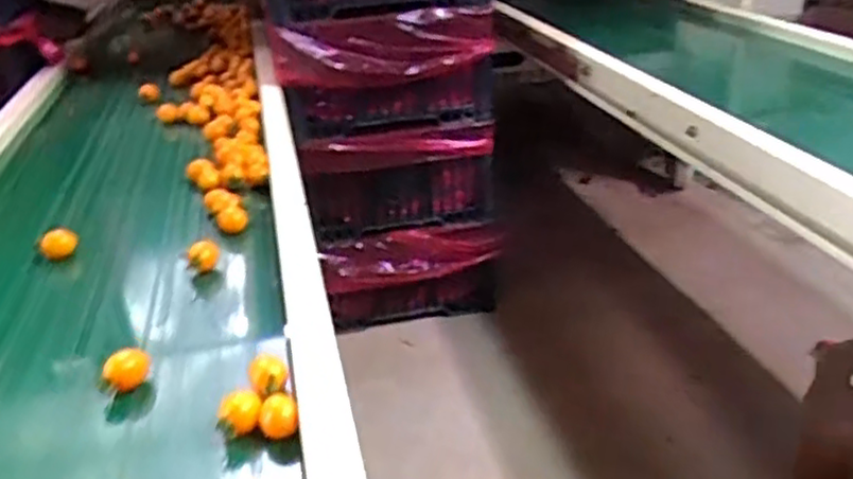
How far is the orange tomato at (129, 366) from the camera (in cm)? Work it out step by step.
Endpoints: (101, 370), (150, 370)
Physical span ~ 4.1 cm
Span in the image = 150 - 101 = 49 px
Focal length ~ 740 px
Distance from the camera = focal length * physical span / span in the image = 740 * 4.1 / 49 = 61.9 cm
